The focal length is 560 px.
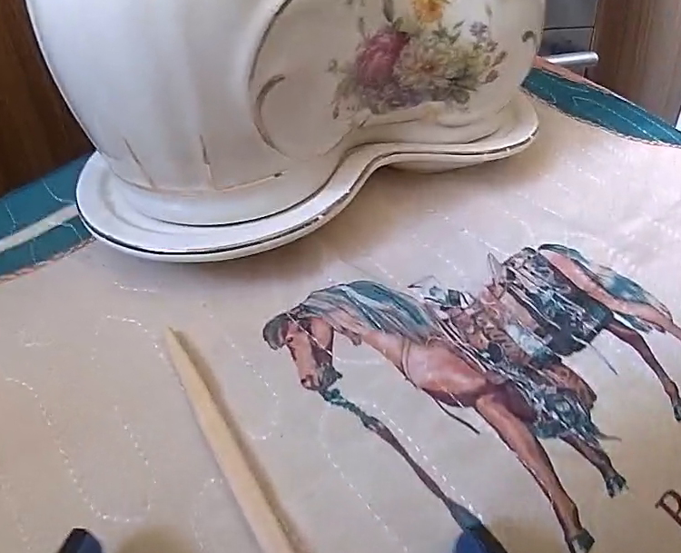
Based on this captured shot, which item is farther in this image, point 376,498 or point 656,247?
point 656,247

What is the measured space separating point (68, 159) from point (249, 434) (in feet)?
1.225

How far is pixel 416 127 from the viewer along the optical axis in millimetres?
192

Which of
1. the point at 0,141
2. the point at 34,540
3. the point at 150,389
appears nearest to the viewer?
the point at 34,540

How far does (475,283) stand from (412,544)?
0.290 feet

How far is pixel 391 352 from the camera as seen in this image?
0.510 feet

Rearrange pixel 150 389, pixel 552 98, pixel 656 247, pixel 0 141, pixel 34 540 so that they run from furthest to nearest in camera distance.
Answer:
pixel 0 141, pixel 552 98, pixel 656 247, pixel 150 389, pixel 34 540

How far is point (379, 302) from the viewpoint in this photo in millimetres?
168

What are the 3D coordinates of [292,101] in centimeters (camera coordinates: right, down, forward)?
(-1.1, -4.6, 14.0)

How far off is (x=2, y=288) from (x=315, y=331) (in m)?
0.112

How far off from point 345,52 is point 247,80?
30 millimetres

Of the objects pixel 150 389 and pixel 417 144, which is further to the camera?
pixel 417 144

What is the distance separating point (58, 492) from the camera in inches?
4.72

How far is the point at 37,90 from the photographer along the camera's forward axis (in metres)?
0.368

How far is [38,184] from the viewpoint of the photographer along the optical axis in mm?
217

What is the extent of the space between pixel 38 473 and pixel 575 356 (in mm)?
155

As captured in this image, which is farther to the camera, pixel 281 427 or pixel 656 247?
pixel 656 247

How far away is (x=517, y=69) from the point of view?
0.590ft

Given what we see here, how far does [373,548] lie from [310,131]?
11.0cm

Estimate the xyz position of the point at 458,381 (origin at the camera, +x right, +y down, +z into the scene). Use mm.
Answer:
(33, 28, 149)

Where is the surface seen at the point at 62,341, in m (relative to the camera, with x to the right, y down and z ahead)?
(-0.085, 0.017, 0.155)

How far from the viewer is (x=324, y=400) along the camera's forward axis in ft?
0.472

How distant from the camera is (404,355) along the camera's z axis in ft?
0.509
